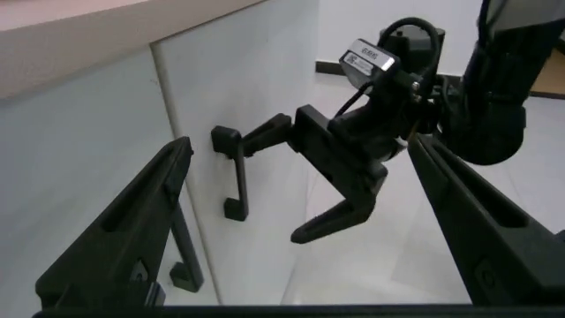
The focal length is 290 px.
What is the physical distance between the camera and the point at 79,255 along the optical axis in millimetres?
71

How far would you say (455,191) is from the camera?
0.092m

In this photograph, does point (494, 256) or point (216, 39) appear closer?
point (494, 256)

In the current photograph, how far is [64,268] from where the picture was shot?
6.8 centimetres

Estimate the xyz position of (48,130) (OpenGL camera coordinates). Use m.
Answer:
(-0.101, 0.014, -0.125)

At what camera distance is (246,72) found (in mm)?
285

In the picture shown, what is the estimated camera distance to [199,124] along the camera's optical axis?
0.226 metres

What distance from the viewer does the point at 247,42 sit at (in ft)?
0.905

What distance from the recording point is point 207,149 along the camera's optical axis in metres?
0.242

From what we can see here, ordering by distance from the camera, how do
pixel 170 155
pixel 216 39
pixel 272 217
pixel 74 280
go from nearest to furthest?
pixel 74 280
pixel 170 155
pixel 216 39
pixel 272 217

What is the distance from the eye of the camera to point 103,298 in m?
0.063

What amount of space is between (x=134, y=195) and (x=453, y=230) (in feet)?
0.342

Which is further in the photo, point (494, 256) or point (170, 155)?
point (170, 155)

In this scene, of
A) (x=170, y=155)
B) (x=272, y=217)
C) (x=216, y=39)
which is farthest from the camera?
(x=272, y=217)

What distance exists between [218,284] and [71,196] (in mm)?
209

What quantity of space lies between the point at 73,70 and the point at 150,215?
0.081 m

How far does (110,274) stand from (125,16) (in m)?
0.132

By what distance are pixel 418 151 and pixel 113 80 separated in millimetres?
152

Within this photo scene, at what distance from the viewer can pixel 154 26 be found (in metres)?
0.162

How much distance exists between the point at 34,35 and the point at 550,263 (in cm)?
17.7

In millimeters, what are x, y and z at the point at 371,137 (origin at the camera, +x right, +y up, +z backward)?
(84, 23, -264)

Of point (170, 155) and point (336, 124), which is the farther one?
point (336, 124)

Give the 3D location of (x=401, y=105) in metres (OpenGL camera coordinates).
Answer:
(0.115, 0.054, -0.269)
